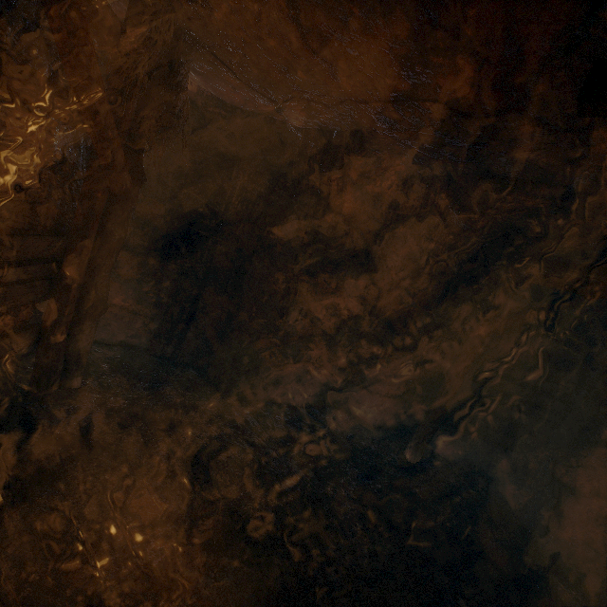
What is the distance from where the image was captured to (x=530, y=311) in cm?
503

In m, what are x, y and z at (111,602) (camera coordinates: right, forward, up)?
(-1.35, 2.13, -2.10)

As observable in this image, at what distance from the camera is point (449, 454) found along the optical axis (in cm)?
637

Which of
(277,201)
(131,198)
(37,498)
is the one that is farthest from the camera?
(277,201)

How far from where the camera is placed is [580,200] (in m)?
3.33

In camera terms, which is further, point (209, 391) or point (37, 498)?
point (209, 391)

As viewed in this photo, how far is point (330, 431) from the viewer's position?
5652mm

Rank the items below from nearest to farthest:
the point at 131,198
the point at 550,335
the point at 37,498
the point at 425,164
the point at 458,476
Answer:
the point at 37,498
the point at 131,198
the point at 425,164
the point at 550,335
the point at 458,476

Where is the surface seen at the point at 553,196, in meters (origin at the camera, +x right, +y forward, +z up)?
(2.85, 3.47, 1.22)

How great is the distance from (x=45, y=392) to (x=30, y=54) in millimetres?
3431

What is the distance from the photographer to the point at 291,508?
3498 millimetres

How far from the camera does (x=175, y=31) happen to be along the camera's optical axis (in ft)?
10.4

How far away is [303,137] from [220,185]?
1.59 metres

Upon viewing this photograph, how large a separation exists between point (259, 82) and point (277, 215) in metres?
1.87

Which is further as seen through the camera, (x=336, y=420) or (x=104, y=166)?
(x=336, y=420)

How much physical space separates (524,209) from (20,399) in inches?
256

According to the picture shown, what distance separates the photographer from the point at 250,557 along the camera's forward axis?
2838mm

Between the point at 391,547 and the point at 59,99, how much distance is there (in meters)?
5.77

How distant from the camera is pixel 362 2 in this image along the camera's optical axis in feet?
6.24

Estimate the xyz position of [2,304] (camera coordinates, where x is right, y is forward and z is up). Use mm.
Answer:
(-2727, 2748, -13)

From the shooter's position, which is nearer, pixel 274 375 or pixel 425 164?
pixel 425 164

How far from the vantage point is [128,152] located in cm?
336

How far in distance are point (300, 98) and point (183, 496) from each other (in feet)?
15.5
